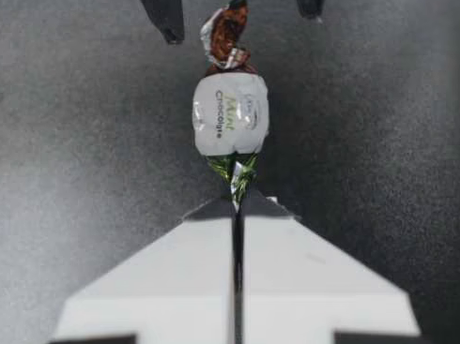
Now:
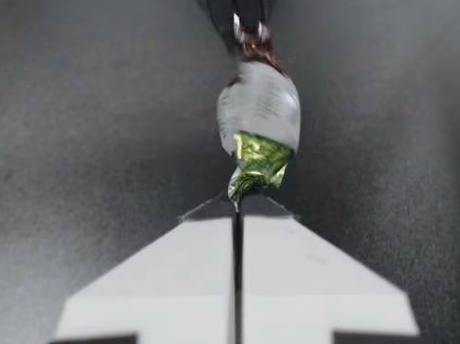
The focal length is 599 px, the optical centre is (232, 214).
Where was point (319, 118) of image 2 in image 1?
[327, 50]
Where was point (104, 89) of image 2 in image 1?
[99, 7]
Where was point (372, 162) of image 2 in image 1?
[379, 101]
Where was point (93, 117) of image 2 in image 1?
[88, 38]
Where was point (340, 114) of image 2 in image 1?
[349, 47]
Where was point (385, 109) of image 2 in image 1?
[396, 43]
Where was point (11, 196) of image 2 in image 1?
[3, 121]
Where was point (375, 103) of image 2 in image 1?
[387, 37]
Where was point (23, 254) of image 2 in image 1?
[17, 184]
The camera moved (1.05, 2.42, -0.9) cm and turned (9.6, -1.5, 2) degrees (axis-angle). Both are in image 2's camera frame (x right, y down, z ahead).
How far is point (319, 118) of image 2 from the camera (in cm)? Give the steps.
Same point in image 1: (327, 50)
Lens distortion: small
Corrected for the turn = (327, 50) rotated by (-9.6, 1.5, -2) degrees = (336, 150)
Parallax in y = 150 - 118 = 32 px
Pixels from centre = 150 - 214 = -64 px
Depth = (focal length * move down - pixels from centre * move ahead) / parallax = (599 * 2.42 - (-64) * (-0.9)) / 32 = (1449.58 - 57.6) / 32 = 1391.98 / 32 = 43.5 cm
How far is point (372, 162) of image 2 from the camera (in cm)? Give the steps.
Same point in image 1: (379, 101)
Lens distortion: small
Corrected for the turn = (379, 101) rotated by (-9.6, 1.5, -2) degrees = (391, 197)
Parallax in y = 197 - 162 = 35 px
Pixels from centre = 197 - 214 = -17 px
Depth = (focal length * move down - pixels from centre * move ahead) / parallax = (599 * 2.42 - (-17) * (-0.9)) / 35 = (1449.58 - 15.3) / 35 = 1434.28 / 35 = 41.0 cm
